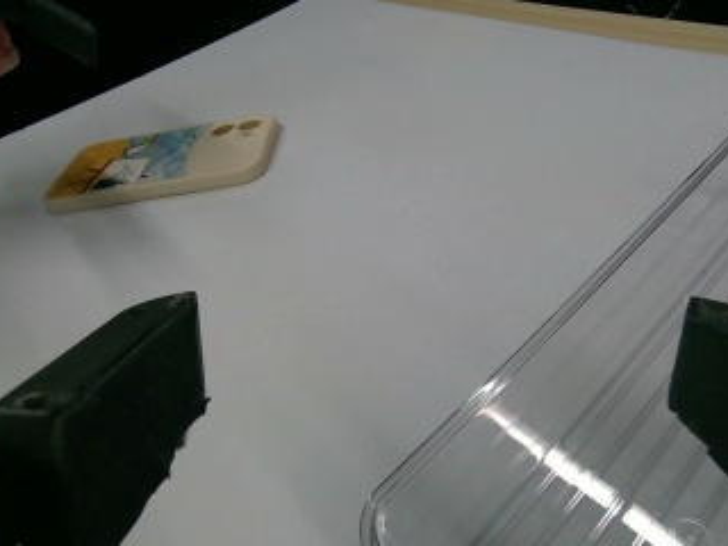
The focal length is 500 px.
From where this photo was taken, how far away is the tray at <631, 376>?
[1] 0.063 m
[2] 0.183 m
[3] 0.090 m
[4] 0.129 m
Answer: [2] 0.183 m
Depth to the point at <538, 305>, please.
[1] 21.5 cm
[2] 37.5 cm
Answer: [1] 21.5 cm
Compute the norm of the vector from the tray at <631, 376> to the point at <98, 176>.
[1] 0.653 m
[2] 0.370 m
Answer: [2] 0.370 m
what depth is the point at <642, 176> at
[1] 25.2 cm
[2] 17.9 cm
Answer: [1] 25.2 cm
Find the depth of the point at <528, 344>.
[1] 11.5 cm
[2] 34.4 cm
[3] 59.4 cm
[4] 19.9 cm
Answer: [4] 19.9 cm
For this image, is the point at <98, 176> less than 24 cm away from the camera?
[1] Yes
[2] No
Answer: [2] No
